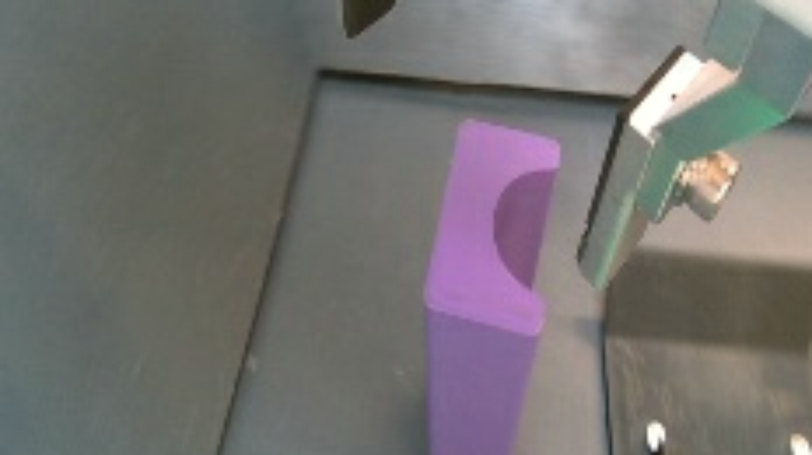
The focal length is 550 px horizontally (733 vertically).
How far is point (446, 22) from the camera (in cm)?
40.2
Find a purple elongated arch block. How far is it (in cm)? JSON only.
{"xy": [484, 313], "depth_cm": 16.1}
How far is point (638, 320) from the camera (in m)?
0.31
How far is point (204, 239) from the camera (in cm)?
30.8
